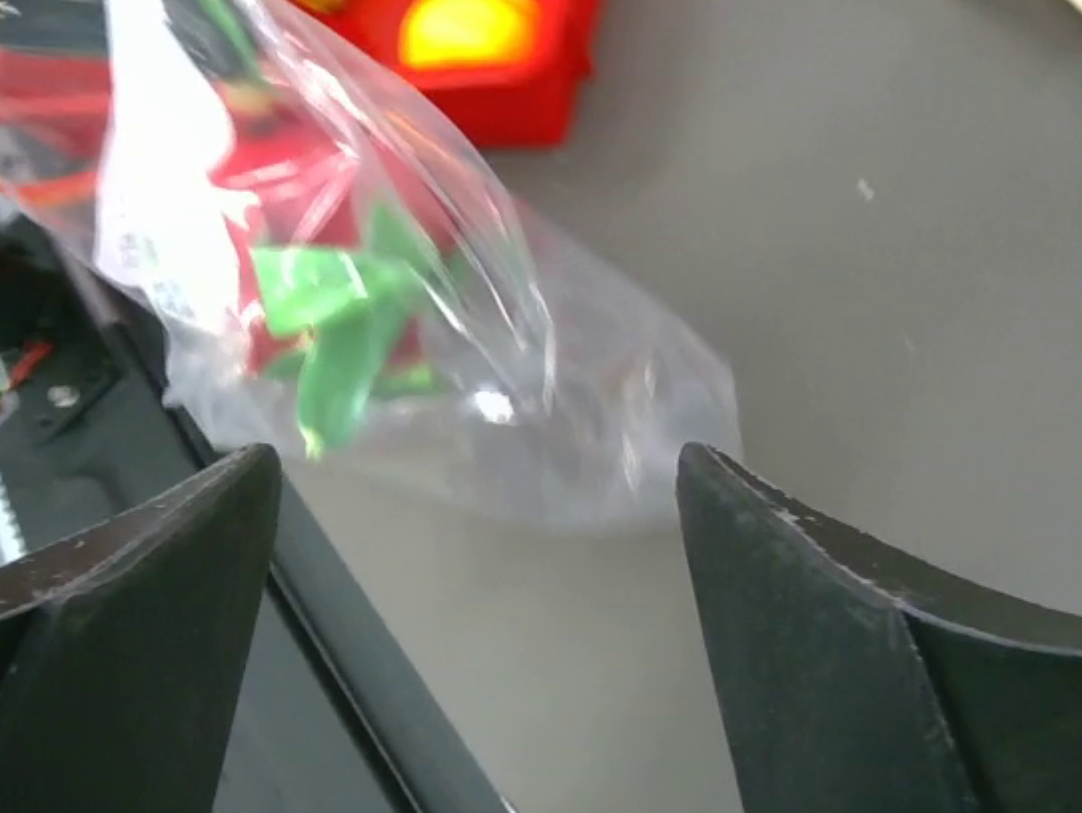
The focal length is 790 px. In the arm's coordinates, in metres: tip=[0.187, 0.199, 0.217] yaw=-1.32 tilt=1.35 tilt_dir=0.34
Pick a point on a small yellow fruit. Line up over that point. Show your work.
Small yellow fruit: pixel (464, 26)
Where the gripper would land: (654, 611)
Offset right in the image: about -0.059 m
Offset up in the image: about 0.276 m
Image right, in the arm's axes = (cos(yaw), sin(yaw)) = (cos(-1.32), sin(-1.32)) = (0.248, -0.969)
Image up, in the arm's axes = (-sin(yaw), cos(yaw)) = (0.969, 0.248)
Move = offset right * image right + offset up * image up = -0.059 * (0.248, -0.969) + 0.276 * (0.969, 0.248) = (0.253, 0.126) m
Goal = tip + move = (0.187, 0.199) + (0.253, 0.126) = (0.440, 0.325) m
Distance to move = sqrt(0.253^2 + 0.126^2) = 0.283 m
Lined up before the move (within 0.02 m)? 0.283 >= 0.02, so no
